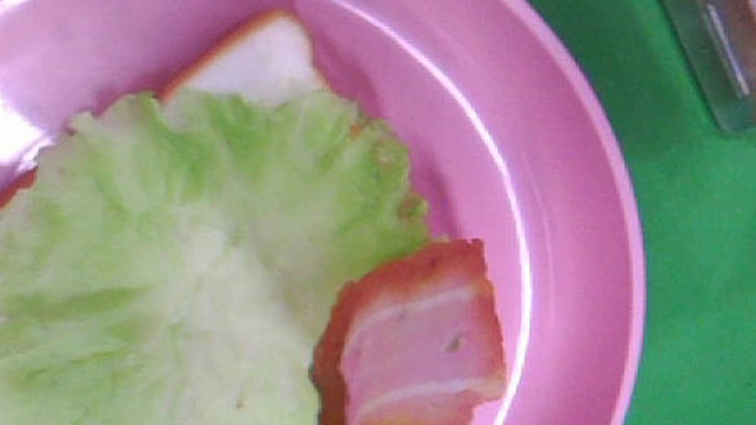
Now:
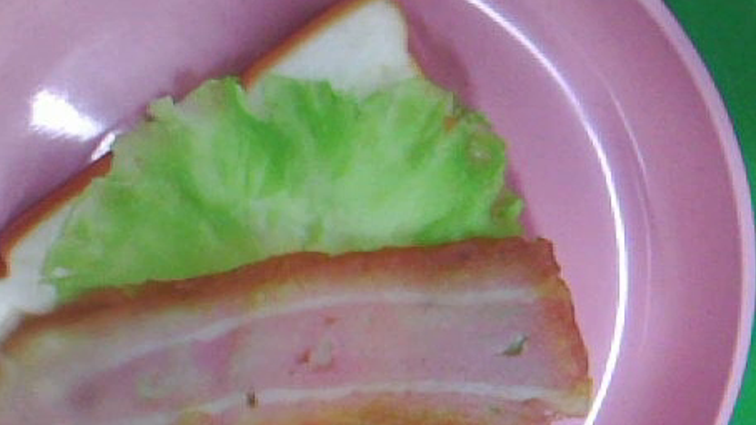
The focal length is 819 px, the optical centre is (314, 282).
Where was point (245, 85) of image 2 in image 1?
[161, 100]
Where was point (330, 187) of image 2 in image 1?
[246, 193]
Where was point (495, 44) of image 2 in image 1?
[396, 58]
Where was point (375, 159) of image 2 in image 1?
[287, 165]
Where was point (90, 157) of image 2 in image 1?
[16, 170]
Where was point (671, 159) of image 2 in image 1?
[561, 159]
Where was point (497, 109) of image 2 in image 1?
[402, 118]
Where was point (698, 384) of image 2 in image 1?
[598, 366]
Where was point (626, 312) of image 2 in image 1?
[532, 303]
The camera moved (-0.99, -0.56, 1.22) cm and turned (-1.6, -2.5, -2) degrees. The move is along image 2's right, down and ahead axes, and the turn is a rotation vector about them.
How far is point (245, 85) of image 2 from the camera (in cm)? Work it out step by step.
Match in image 1: (161, 100)
Lens distortion: small
Without the rotation = (161, 100) rotated by (1.6, 2.5, 2) degrees = (204, 73)
Disparity in x = 204 - 245 = -41 px
Pixels from centre = 204 - 314 = -110 px
Depth = (focal length · move right - pixels from centre · move ahead) / disparity = (819 · (-0.99) - (-110) · 1.22) / (-41) = (-810.81 - (-134.2)) / (-41) = -676.61 / (-41) = 16.5 cm
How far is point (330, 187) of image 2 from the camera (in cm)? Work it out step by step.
Match in image 1: (246, 193)
Lens distortion: small
Without the rotation = (246, 193) rotated by (1.6, 2.5, 2) degrees = (285, 168)
Disparity in x = 285 - 330 = -45 px
Pixels from centre = 285 - 314 = -29 px
Depth = (focal length · move right - pixels from centre · move ahead) / disparity = (819 · (-0.99) - (-29) · 1.22) / (-45) = (-810.81 - (-35.38)) / (-45) = -775.43 / (-45) = 17.2 cm
